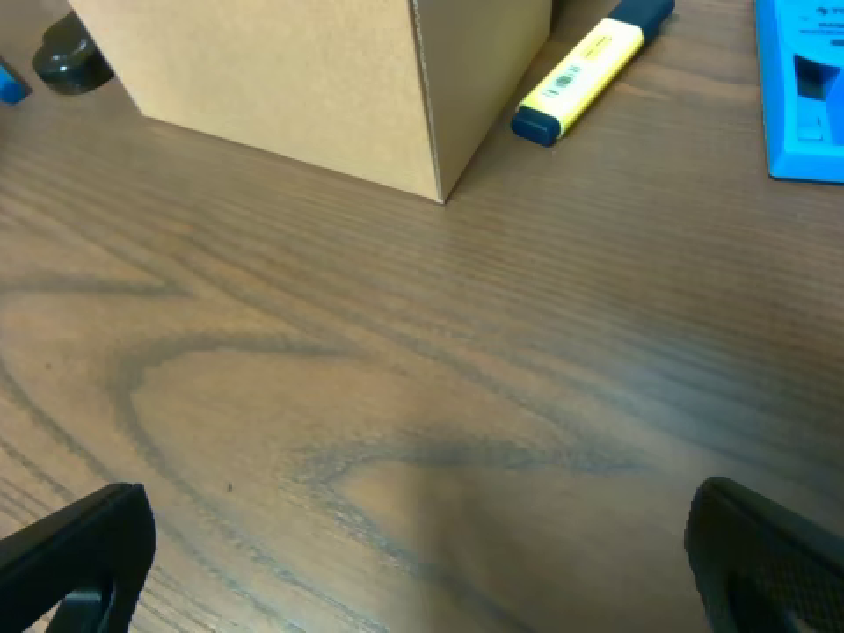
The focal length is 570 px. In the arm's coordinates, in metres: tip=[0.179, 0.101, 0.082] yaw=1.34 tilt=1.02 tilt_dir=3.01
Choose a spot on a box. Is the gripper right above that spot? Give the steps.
Box: at (361, 87)
Going straight down, the gripper lands at: (459, 598)
Gap right in the image: about -0.026 m
Gap up in the image: about 0.168 m
Image right, in the arm's axes = (cos(yaw), sin(yaw)) = (cos(1.34), sin(1.34)) = (0.229, 0.973)
Image up, in the arm's axes = (-sin(yaw), cos(yaw)) = (-0.973, 0.229)
Move = gap right * image right + gap up * image up = -0.026 * (0.229, 0.973) + 0.168 * (-0.973, 0.229) = (-0.169, 0.013) m
New position = tip + move = (0.179, 0.101) + (-0.169, 0.013) = (0.010, 0.114) m
Distance to move = sqrt((-0.169)^2 + 0.013^2) = 0.169 m
Lined up (within 0.02 m)? 0.169 >= 0.02, so no
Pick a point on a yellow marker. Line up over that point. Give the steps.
Yellow marker: at (581, 78)
Going straight down, the gripper lands at: (459, 598)
Gap right in the image: about 0.066 m
Gap up in the image: about 0.218 m
Image right, in the arm's axes = (cos(yaw), sin(yaw)) = (cos(1.34), sin(1.34)) = (0.229, 0.973)
Image up, in the arm's axes = (-sin(yaw), cos(yaw)) = (-0.973, 0.229)
Move = gap right * image right + gap up * image up = 0.066 * (0.229, 0.973) + 0.218 * (-0.973, 0.229) = (-0.197, 0.114) m
New position = tip + move = (0.179, 0.101) + (-0.197, 0.114) = (-0.018, 0.215) m
Distance to move = sqrt((-0.197)^2 + 0.114^2) = 0.228 m
Lined up before moving (within 0.02 m)? 0.228 >= 0.02, so no
